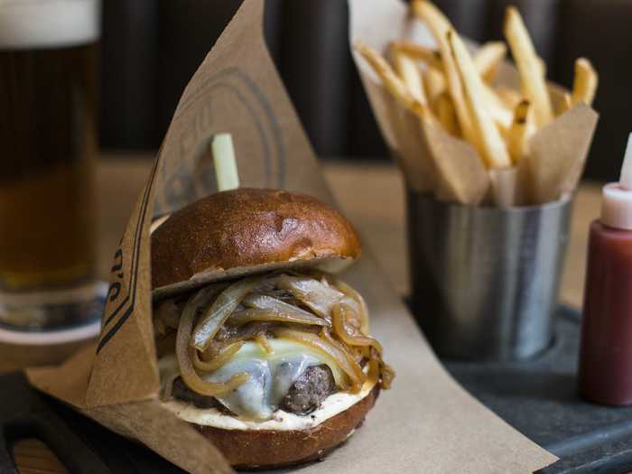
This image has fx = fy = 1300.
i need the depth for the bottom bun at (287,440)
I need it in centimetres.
About 60.5 cm.
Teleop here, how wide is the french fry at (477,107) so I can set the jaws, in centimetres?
Somewhere near 0.9 cm.
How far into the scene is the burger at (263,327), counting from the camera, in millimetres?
Roughly 624 mm.
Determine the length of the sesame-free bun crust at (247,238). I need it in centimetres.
Looks like 9.6 cm.
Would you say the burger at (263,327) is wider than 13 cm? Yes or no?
No
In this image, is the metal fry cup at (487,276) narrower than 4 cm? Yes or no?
No
